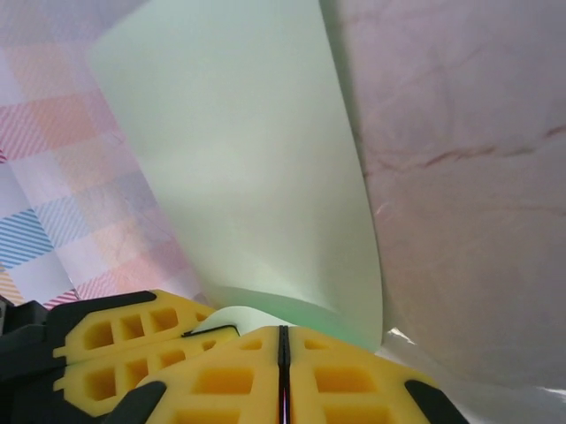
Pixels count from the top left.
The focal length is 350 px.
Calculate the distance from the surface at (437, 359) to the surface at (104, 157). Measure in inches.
7.2 inches

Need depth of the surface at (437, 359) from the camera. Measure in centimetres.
7.8 centimetres

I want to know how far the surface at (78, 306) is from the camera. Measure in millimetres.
135 millimetres

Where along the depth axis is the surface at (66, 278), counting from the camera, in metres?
0.657 metres

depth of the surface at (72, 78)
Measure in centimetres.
17.2 centimetres

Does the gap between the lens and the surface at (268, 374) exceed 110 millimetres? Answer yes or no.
No

